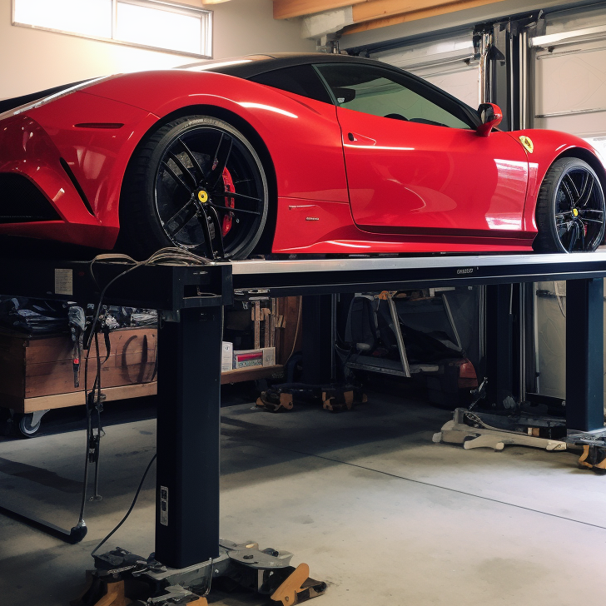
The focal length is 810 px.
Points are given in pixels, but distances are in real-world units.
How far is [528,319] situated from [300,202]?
4043mm

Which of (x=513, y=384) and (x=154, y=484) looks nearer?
(x=154, y=484)

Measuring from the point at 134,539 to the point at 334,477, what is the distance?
1443 mm

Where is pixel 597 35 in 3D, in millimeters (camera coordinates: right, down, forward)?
(2375, -2160, 6490)

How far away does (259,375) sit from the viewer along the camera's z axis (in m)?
7.16

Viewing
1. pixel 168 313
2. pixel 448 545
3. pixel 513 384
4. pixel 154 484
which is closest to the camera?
pixel 168 313

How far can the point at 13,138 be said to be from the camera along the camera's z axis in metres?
2.94

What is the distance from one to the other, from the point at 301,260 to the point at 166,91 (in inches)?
34.5

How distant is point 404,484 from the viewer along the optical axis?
4.62 metres

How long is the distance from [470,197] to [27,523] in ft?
9.08

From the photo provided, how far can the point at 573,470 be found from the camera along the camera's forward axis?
5011 mm

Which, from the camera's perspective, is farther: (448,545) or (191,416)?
(448,545)

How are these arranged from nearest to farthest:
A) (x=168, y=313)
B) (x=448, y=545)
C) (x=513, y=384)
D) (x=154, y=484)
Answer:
1. (x=168, y=313)
2. (x=448, y=545)
3. (x=154, y=484)
4. (x=513, y=384)

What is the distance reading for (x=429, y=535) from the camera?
3763 mm

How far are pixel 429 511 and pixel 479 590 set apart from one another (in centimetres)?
98

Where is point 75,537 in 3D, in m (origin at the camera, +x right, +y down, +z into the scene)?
(-1.00, 1.03, 3.60)

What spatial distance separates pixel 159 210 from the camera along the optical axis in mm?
3095

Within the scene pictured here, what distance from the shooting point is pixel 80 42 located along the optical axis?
6.53 metres

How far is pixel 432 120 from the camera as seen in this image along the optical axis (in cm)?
511

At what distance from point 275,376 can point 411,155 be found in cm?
377

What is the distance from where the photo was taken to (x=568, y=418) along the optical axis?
5.57 metres

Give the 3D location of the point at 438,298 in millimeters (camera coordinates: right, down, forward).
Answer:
(1202, -43, 7246)
